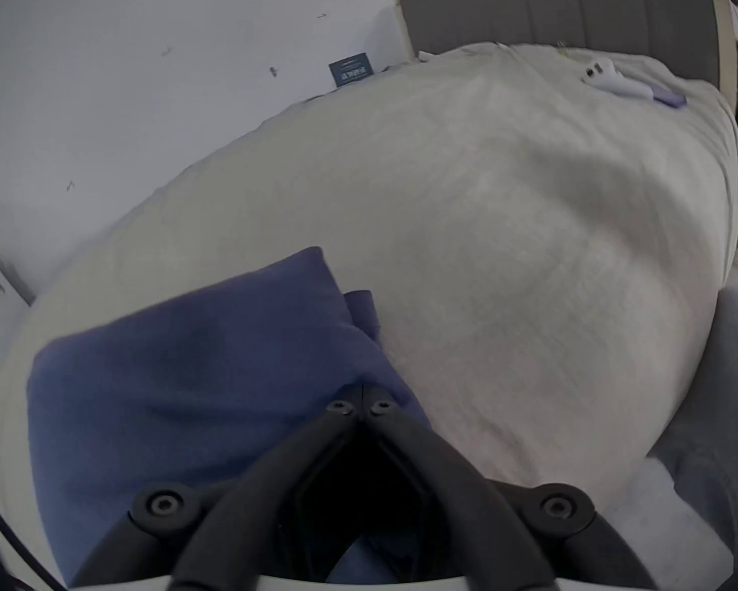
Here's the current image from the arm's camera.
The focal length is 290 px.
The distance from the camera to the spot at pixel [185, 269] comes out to 0.244 m.
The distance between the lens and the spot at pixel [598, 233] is 0.128 m.
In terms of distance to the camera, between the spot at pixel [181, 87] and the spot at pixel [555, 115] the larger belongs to the spot at pixel [181, 87].
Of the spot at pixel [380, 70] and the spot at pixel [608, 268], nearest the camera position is the spot at pixel [608, 268].
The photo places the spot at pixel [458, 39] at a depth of 0.649 m.
